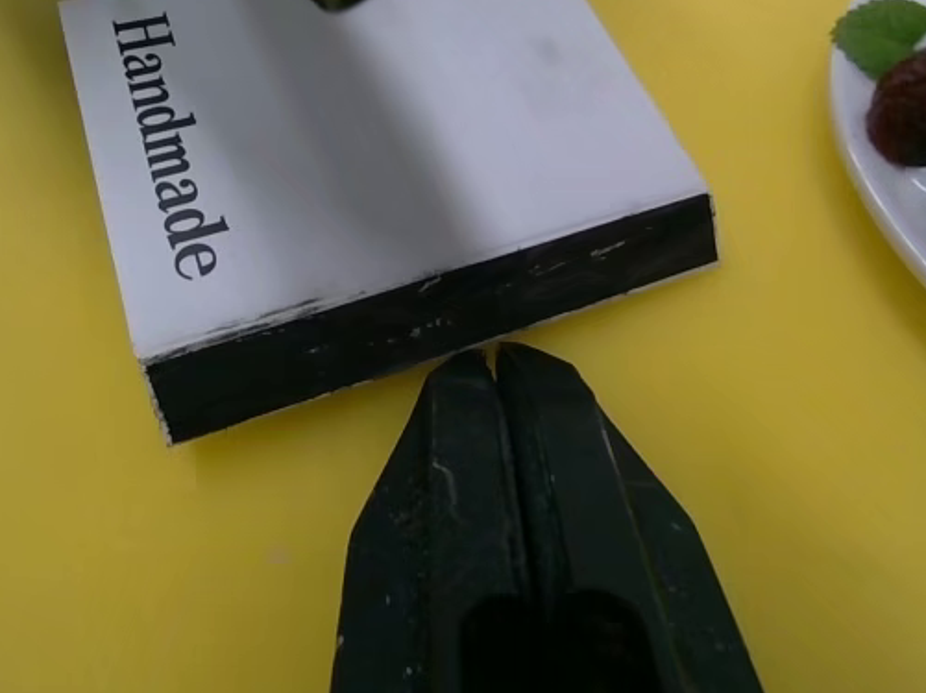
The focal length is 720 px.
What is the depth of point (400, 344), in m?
0.096
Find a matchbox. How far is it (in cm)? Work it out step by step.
Location: (376, 167)
Opposite edges: (108, 227), (621, 56)
Apparent size = sqrt((621 - 108)^2 + (227 - 56)^2) = 541 px
Physical size ≈ 8.4 cm
Depth = focal length * physical size / apparent size = 720 * 8.4 / 541 = 11.2 cm
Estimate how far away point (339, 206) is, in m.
0.099
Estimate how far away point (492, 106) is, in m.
0.111
